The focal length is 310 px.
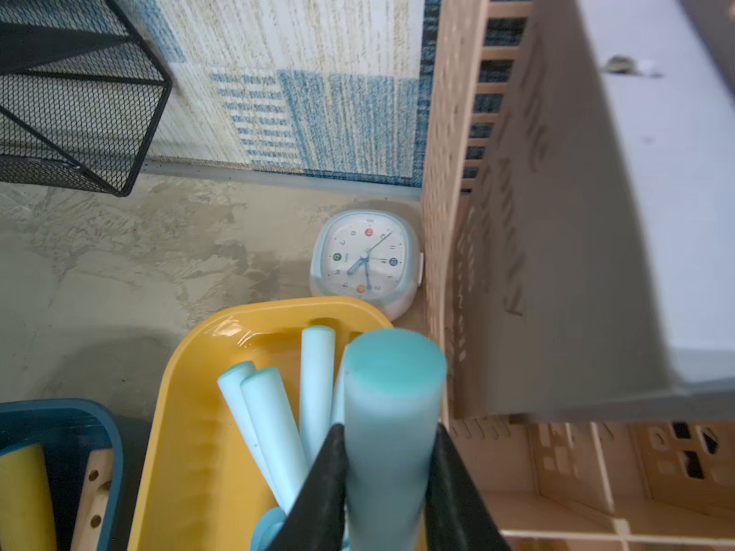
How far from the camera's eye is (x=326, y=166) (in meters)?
0.376

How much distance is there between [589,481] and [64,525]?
36.1 centimetres

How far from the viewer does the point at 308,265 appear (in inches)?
12.67

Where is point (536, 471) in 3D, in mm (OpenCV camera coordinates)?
(128, 138, 227)

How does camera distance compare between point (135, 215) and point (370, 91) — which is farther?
point (135, 215)

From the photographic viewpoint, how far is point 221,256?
33.4 cm

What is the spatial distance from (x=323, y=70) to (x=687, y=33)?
0.253 meters

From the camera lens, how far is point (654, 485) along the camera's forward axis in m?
0.212

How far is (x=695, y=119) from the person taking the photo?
0.081m

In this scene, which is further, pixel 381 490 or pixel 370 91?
pixel 370 91

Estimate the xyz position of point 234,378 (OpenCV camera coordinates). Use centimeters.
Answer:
(-9.1, 6.6, 22.1)

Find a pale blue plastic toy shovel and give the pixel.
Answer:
(392, 410)

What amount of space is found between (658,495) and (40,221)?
629 mm

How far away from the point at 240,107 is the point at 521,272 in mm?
323

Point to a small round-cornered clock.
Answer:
(367,260)

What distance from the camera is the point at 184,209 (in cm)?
36.2

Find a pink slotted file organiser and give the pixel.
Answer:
[475,238]

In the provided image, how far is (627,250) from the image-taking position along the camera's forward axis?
7.0 cm

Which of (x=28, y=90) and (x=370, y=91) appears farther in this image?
(x=28, y=90)

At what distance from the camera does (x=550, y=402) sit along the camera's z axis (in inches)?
3.87
